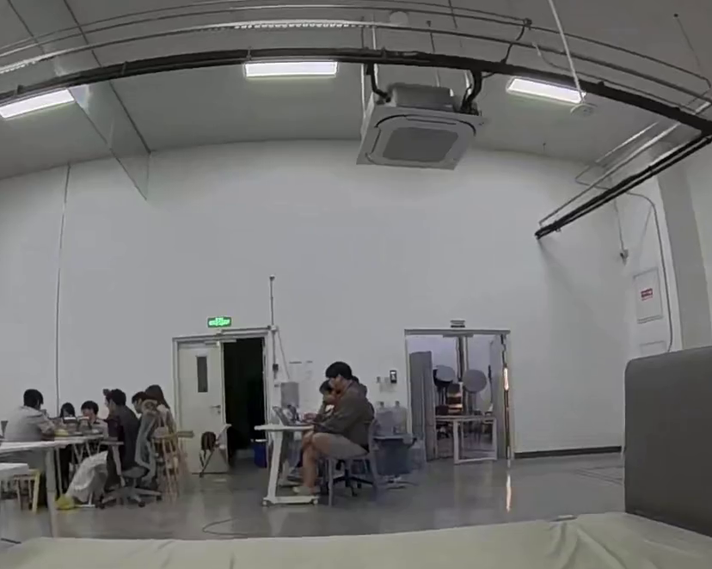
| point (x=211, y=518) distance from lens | 359cm |
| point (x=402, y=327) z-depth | 744cm |
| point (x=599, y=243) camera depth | 823cm |
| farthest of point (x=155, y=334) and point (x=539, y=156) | Point (x=539, y=156) |
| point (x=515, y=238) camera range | 806cm |
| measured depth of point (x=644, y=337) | 751cm |
